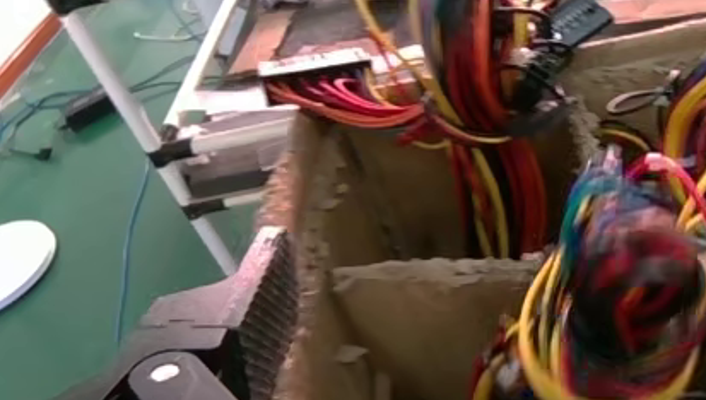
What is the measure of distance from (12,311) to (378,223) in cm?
191.5

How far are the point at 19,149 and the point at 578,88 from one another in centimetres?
262.3

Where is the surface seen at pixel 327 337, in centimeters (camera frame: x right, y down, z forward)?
(-0.7, 4.4, 24.4)

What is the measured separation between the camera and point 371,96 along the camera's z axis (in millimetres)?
281

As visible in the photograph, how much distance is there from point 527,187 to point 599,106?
4.0cm

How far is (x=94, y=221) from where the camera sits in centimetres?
218.3

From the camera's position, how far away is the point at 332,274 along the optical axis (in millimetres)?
258

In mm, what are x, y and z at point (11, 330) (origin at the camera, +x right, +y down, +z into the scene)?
(-817, 319, 1948)

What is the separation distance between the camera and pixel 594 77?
0.27m

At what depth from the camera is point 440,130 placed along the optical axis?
0.26m

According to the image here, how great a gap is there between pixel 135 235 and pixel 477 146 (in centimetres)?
192.5

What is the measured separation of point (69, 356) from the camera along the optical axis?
181.9 centimetres

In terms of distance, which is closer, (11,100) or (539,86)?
(539,86)

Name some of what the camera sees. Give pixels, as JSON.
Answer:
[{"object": "wire-topped grey power supply", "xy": [621, 310]}]

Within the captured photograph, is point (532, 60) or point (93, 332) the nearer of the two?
point (532, 60)

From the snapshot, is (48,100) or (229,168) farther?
(48,100)

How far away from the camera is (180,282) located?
74.31 inches

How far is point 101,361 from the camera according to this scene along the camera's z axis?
1.77 m
